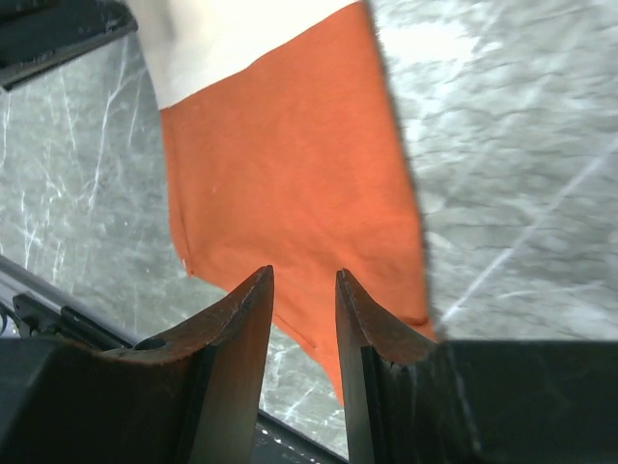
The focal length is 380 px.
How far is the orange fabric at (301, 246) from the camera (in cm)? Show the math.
Actual size ≈ 22.5 cm
Opposite edges: (255, 62), (338, 395)
Size in pixels = sqrt((338 - 255)^2 + (395 - 62)^2) = 343 px
Distance from the camera = focal length * actual size / size in pixels = 380 * 22.5 / 343 = 24.9 cm
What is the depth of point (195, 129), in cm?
25.9
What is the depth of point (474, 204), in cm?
19.0
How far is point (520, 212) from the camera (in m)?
0.181
